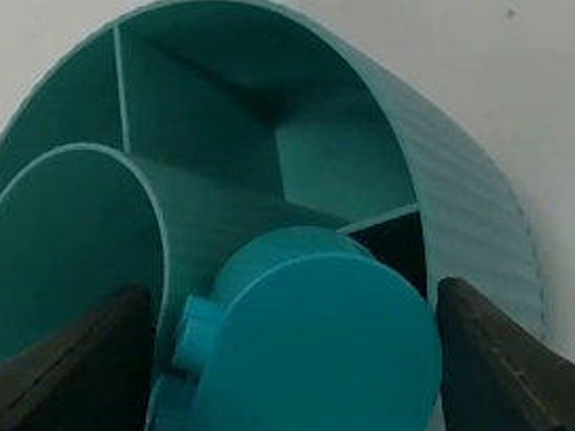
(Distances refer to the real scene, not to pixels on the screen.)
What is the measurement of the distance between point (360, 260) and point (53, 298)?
104mm

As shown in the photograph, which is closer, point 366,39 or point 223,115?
point 223,115

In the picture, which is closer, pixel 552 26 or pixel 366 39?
pixel 552 26

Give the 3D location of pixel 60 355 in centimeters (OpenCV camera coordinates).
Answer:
(-2.9, 1.8, 10.8)

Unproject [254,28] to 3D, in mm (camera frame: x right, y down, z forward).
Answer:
(-9, -52, 230)

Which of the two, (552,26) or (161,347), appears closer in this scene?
(161,347)

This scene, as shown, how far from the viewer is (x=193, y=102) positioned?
9.45 inches

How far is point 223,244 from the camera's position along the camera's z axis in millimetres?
171

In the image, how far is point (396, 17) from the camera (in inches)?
11.05

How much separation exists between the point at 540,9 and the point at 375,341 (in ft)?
0.519

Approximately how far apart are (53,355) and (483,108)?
0.181 meters

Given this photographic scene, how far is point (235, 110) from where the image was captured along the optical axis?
0.255 metres

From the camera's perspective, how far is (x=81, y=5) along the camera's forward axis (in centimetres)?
37.9

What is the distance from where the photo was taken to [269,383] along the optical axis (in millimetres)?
130

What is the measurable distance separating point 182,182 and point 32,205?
0.043m

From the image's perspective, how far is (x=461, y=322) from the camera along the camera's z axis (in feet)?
0.400

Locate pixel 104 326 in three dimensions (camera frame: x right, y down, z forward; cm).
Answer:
(-2.6, 1.6, 12.3)

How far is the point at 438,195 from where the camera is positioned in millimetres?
173

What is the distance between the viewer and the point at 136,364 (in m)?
0.137

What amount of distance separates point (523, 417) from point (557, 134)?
0.558ft

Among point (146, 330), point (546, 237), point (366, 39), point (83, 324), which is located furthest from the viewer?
point (366, 39)

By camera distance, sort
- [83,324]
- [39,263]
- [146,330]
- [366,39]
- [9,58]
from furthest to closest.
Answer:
1. [9,58]
2. [366,39]
3. [39,263]
4. [146,330]
5. [83,324]

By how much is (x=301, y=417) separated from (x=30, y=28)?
0.317 metres
